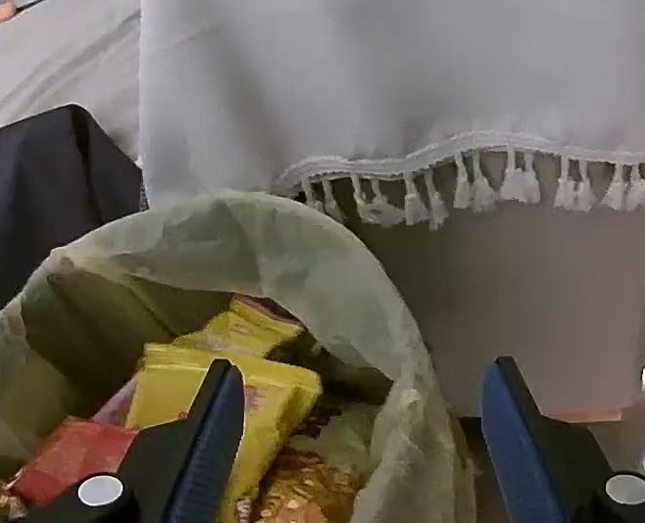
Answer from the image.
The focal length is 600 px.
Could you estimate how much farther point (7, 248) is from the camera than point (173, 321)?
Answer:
6 cm.
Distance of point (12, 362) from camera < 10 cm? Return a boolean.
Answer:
False
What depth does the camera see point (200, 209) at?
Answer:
27 cm.
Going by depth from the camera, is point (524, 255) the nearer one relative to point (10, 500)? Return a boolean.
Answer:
False
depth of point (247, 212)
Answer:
26 cm.
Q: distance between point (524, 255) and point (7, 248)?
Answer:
34 cm.
